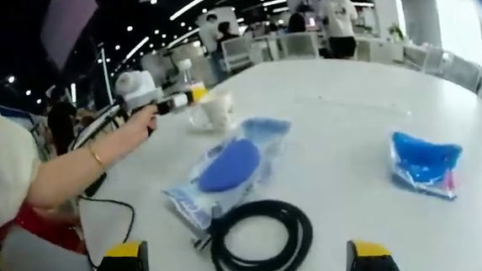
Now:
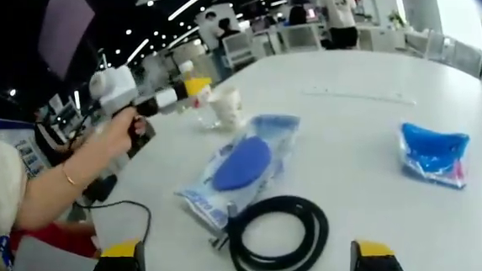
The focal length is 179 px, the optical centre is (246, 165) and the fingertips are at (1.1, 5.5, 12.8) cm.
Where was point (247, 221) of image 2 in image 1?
[231, 223]
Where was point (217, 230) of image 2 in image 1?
[200, 230]
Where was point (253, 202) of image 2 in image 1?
[238, 204]
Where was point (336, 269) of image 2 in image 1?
out of view
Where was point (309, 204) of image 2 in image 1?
[294, 209]
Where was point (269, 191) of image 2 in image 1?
[255, 194]
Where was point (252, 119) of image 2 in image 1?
[243, 122]
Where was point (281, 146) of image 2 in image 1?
[270, 149]
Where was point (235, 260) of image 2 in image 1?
[216, 262]
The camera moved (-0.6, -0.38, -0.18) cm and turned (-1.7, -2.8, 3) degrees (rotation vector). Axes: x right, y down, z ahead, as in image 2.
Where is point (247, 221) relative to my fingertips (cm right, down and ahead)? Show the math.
Same point in image 1: (231, 223)
Lens distortion: small
Without the rotation = (231, 223) rotated by (1.7, 2.8, -3) degrees = (243, 218)
Parallax in x = 243 − 247 = -4 px, too small to triangulate
Estimated depth ≈ 20.5 cm
Right of the camera ≈ 0.2 cm
Down from the camera ≈ 6.6 cm
From the fingertips = (right, down, depth) − fingertips = (0.2, 6.6, 20.5) − (1.1, 5.5, 12.8) = (-0.9, 1.1, 7.7) cm
Would the fingertips close on that exact spot? no
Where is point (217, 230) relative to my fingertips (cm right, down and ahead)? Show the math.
Same point in image 1: (200, 230)
Lens distortion: small
Without the rotation = (200, 230) rotated by (1.7, 2.8, -3) degrees = (213, 225)
Parallax in y = 225 − 230 = -5 px, too small to triangulate
Estimated depth ≈ 20.8 cm
Right of the camera ≈ -3.5 cm
Down from the camera ≈ 7.9 cm
From the fingertips = (right, down, depth) − fingertips = (-3.5, 7.9, 20.8) − (1.1, 5.5, 12.8) = (-4.6, 2.4, 8.0) cm
Would the fingertips close on that exact spot? no
